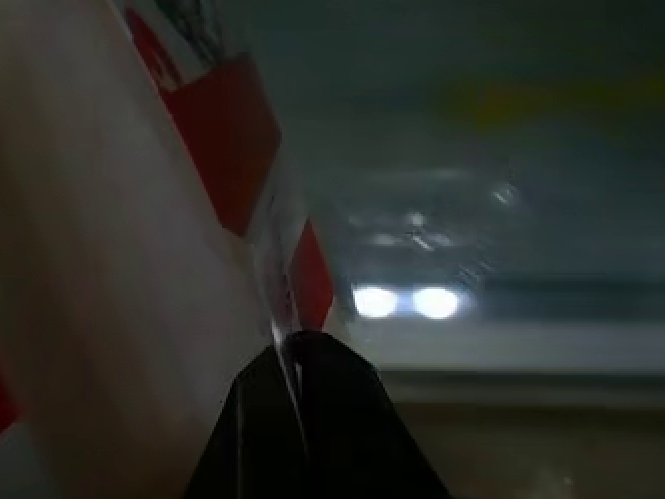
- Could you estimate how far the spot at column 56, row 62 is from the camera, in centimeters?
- 9.9 cm
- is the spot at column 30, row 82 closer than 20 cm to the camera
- Yes
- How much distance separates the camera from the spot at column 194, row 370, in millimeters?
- 106 mm
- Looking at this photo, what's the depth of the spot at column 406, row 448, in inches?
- 3.1 in
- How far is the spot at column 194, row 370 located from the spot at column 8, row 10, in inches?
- 2.0 in
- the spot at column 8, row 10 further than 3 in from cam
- Yes
